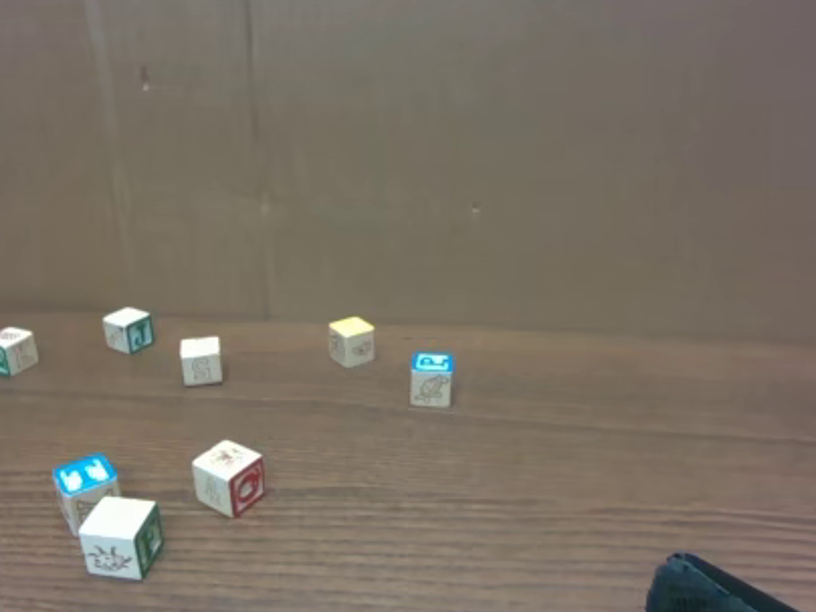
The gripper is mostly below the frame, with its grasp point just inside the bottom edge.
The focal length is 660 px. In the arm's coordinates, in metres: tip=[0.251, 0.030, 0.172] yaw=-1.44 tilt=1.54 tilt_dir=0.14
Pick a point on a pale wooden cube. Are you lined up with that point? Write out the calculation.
Pale wooden cube: pixel (122, 532)
Spot straight below the gripper: below the image
Error right in the image ≈ -0.115 m
Error up in the image ≈ 0.186 m
Image right, in the arm's axes = (cos(yaw), sin(yaw)) = (cos(-1.44), sin(-1.44)) = (0.130, -0.991)
Image up, in the arm's axes = (-sin(yaw), cos(yaw)) = (0.991, 0.130)
Move = error right · image right + error up · image up = -0.115 · (0.130, -0.991) + 0.186 · (0.991, 0.130) = (0.169, 0.138) m
New position = tip + move = (0.251, 0.030) + (0.169, 0.138) = (0.420, 0.168) m
Length of the move = √(0.169² + 0.138²) = 0.218 m
Lined up (within 0.02 m)? 0.218 ≥ 0.02, so no
